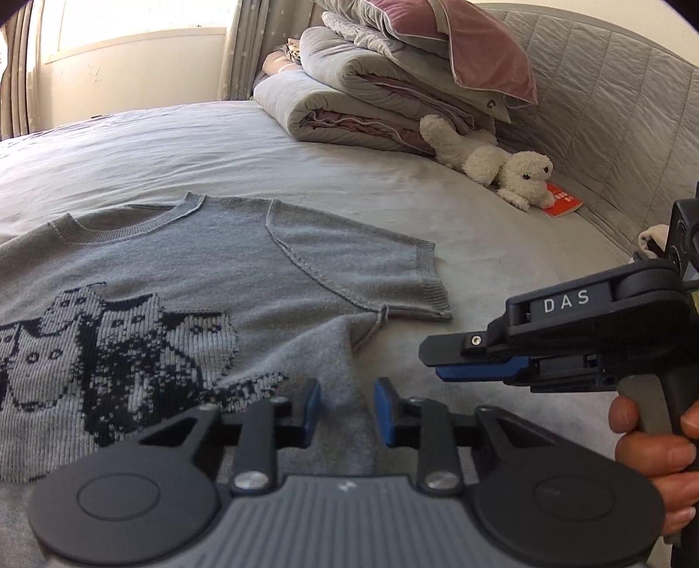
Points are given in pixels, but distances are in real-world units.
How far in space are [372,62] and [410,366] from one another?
0.64 meters

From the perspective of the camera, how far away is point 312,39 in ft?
2.53

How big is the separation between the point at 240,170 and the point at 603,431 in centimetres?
54.9

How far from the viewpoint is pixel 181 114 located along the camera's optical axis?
2.702ft

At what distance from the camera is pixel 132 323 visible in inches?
7.49

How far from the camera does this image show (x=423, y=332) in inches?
9.67

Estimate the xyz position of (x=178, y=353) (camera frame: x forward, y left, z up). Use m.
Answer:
(0.183, 0.106, -0.028)

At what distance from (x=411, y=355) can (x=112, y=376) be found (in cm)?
19.9

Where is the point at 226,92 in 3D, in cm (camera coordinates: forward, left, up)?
(171.1, 80.2, 142.6)

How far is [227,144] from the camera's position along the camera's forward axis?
56.7cm

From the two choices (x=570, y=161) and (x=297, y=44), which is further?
(x=297, y=44)

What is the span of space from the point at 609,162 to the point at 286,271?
0.84 m

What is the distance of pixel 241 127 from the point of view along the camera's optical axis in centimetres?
69.8

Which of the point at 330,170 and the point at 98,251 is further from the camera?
the point at 330,170

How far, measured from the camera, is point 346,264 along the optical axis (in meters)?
0.30

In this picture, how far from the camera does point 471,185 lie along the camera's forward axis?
57.5cm

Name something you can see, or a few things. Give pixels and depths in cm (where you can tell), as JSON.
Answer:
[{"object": "red booklet", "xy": [564, 201], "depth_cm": 60.8}, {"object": "bed", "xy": [306, 166], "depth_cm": 49.7}, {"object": "sweater", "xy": [184, 280], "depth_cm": 23.8}, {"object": "white plush toy", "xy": [494, 162], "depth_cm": 58.0}, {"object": "headboard", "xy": [612, 88]}]

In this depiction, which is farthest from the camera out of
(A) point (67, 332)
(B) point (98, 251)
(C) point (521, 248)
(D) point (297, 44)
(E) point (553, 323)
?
(D) point (297, 44)
